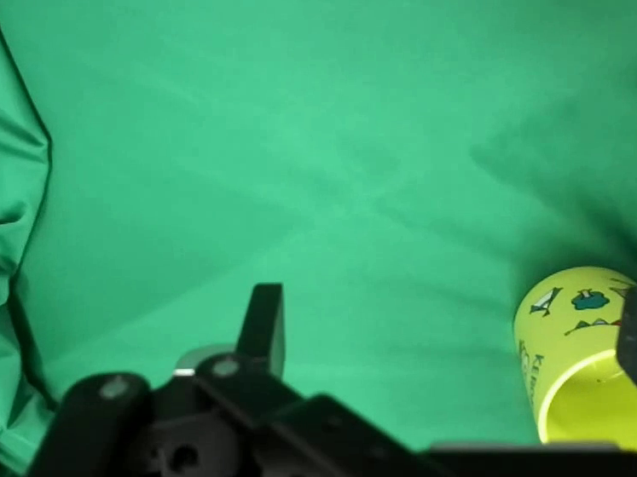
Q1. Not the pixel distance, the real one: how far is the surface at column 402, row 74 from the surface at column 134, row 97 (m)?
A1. 0.158m or so.

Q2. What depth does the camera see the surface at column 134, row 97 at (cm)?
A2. The depth is 37.3cm.

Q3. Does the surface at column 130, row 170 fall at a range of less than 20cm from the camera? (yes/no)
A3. No.

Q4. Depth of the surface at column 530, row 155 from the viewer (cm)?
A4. I'd say 35.1cm.

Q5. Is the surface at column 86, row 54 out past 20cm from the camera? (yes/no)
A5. Yes.

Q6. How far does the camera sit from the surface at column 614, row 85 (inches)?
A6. I'd estimate 13.0in.

